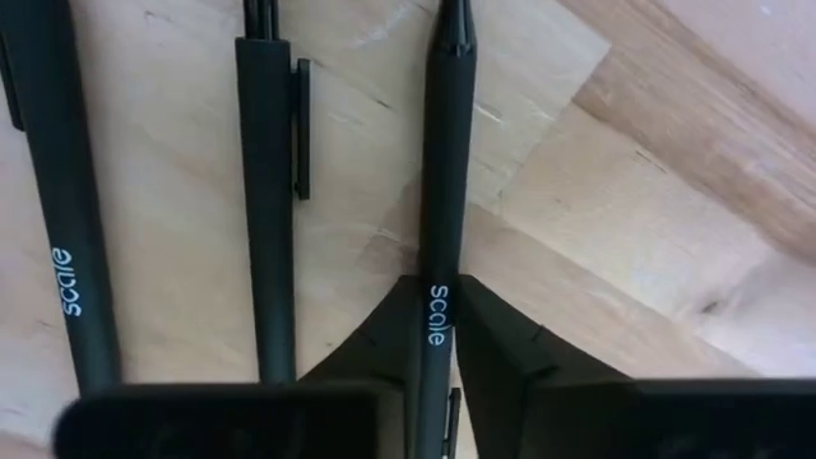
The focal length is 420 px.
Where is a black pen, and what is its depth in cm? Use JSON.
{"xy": [273, 87], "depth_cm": 7.5}
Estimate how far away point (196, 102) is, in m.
0.079
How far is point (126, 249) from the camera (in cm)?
9.2
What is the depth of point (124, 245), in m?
0.092
